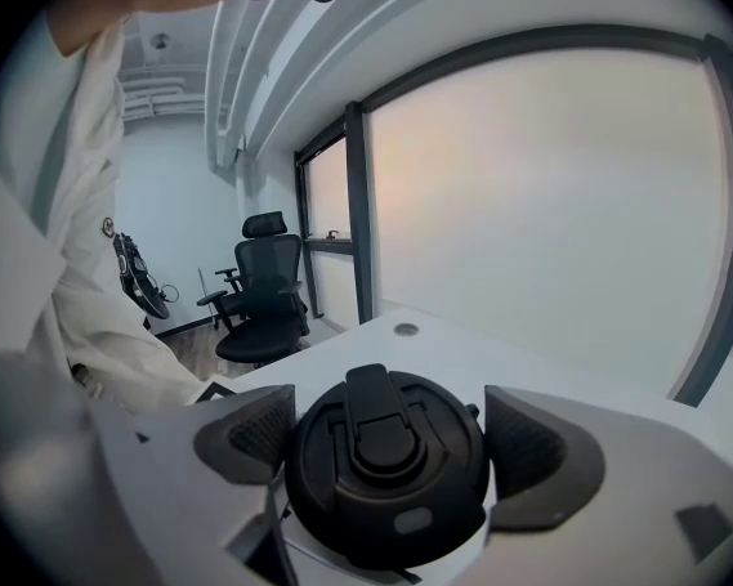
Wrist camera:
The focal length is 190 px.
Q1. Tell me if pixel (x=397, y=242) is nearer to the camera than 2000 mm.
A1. yes

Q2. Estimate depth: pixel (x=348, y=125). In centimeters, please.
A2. Close to 97.5 cm.

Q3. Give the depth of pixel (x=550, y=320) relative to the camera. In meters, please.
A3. Around 0.530 m.

